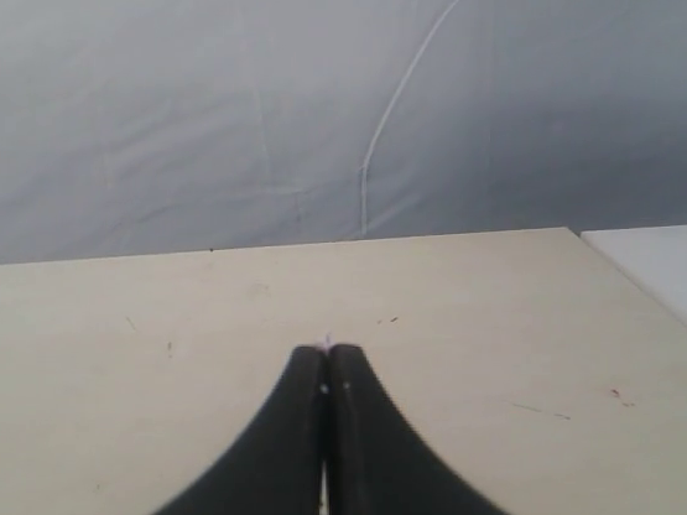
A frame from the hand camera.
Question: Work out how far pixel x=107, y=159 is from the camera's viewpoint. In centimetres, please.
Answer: 82.1

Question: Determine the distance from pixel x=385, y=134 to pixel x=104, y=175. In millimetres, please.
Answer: 392

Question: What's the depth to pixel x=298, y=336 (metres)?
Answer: 0.546

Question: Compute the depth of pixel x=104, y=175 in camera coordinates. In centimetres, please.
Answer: 83.0

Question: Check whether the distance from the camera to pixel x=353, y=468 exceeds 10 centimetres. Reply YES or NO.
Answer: NO

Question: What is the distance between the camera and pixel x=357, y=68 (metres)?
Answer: 0.810

